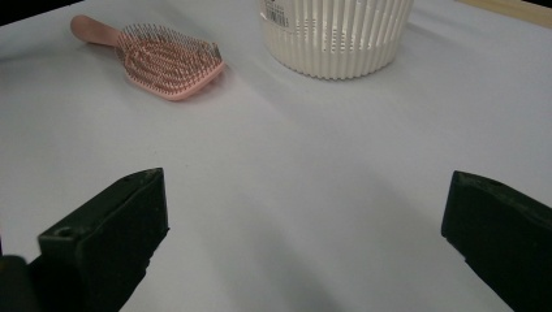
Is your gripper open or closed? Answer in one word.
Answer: Open
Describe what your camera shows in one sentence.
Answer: A pink hairbrush and a white ribbed container sit on a pale surface, with two dark gripper fingers in the foreground.
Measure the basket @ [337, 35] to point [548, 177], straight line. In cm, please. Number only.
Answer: 18.2
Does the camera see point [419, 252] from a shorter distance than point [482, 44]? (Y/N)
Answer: Y
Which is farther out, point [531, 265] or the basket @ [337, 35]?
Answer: basket @ [337, 35]
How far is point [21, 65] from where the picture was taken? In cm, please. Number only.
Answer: 33.7
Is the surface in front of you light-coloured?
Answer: Yes, it is.
